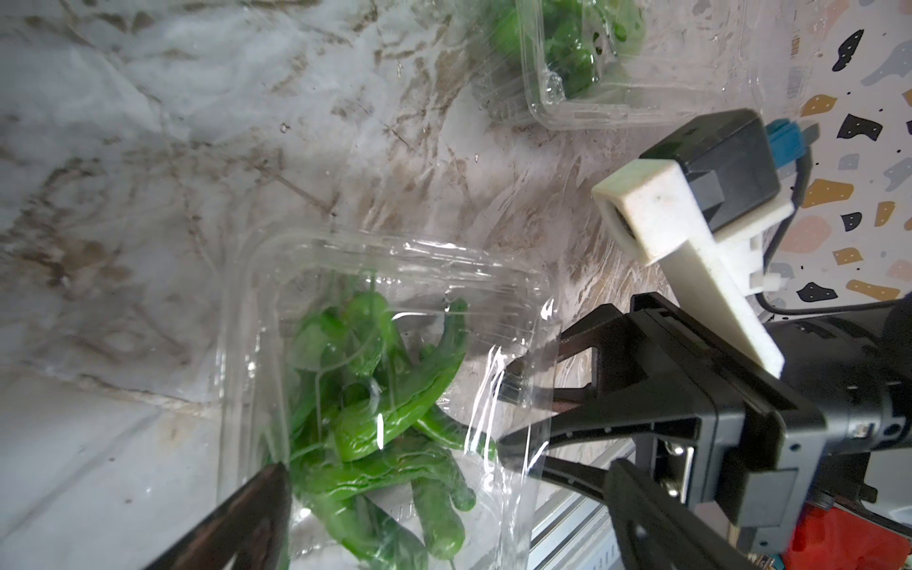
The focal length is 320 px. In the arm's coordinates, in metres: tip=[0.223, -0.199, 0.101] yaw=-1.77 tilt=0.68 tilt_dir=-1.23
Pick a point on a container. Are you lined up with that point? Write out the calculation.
Container: at (302, 288)
Spot straight below the gripper: (398, 421)
Error right in the image ~ -0.022 m
Error up in the image ~ 0.045 m
Image right, in the arm's axes = (cos(yaw), sin(yaw)) = (cos(-1.77), sin(-1.77)) = (-0.198, -0.980)
Image up, in the arm's axes = (-sin(yaw), cos(yaw)) = (0.980, -0.198)
Move = error right * image right + error up * image up = -0.022 * (-0.198, -0.980) + 0.045 * (0.980, -0.198) = (0.048, 0.013) m
New position = tip + move = (0.223, -0.199) + (0.048, 0.013) = (0.271, -0.186) m
Distance to move = sqrt(0.048**2 + 0.013**2) = 0.050 m
Lined up (within 0.02 m)? 0.050 >= 0.02, so no
